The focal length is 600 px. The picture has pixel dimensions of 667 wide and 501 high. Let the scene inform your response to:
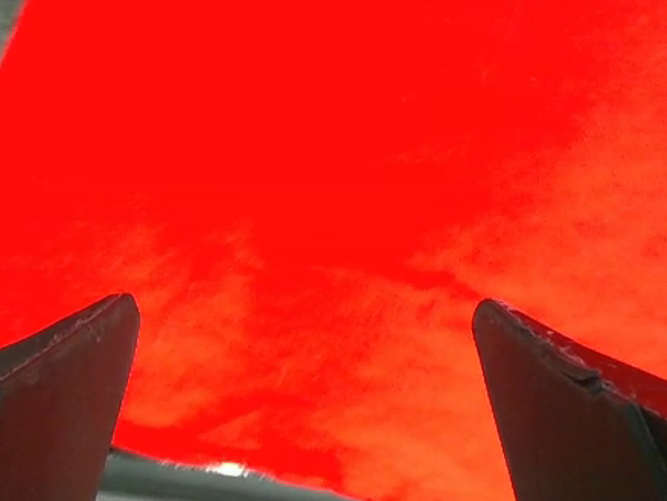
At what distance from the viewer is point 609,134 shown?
253 millimetres

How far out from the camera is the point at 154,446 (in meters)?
0.272

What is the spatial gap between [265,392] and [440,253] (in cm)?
10.1

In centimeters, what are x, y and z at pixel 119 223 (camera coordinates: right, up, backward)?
(-8.5, 1.1, -23.3)

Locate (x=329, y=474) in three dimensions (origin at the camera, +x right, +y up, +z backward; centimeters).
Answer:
(-0.2, -11.1, -29.6)

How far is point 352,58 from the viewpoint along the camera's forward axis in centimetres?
22.4

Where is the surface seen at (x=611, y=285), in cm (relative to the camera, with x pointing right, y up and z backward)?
(13.1, -1.6, -28.4)

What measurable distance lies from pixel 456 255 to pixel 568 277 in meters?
0.058

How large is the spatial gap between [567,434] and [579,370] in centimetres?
1.2

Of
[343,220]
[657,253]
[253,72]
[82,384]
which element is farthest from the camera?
[657,253]

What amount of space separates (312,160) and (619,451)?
17.0 centimetres

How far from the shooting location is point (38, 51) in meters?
0.205

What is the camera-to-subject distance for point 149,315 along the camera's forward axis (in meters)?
0.249

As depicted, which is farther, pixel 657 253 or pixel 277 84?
pixel 657 253

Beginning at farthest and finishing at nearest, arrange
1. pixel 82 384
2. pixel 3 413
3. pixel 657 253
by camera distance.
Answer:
1. pixel 657 253
2. pixel 82 384
3. pixel 3 413

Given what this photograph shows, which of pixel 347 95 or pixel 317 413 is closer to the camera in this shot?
pixel 347 95

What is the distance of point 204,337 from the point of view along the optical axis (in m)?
0.257

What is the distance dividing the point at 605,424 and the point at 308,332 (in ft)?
0.601

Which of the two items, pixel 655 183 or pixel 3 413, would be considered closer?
pixel 3 413

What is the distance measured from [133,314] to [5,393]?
65 millimetres

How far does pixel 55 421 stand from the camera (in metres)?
0.102

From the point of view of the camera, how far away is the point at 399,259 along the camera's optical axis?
25.8cm

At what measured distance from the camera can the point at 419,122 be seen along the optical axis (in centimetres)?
23.7
